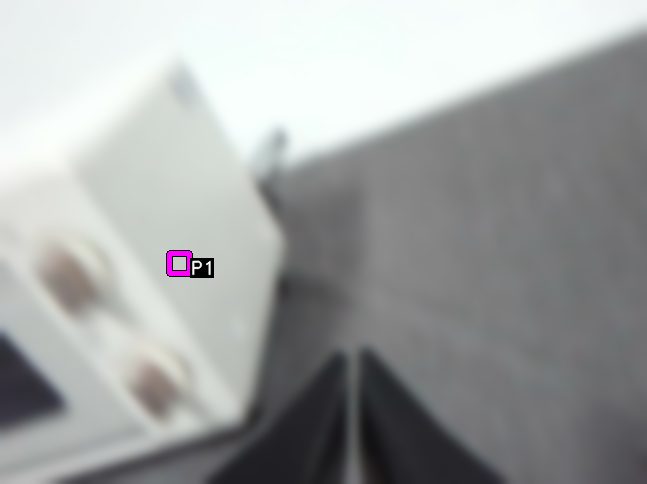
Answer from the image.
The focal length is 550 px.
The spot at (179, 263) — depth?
Approx. 314 millimetres.

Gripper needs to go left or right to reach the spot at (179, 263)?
Left.

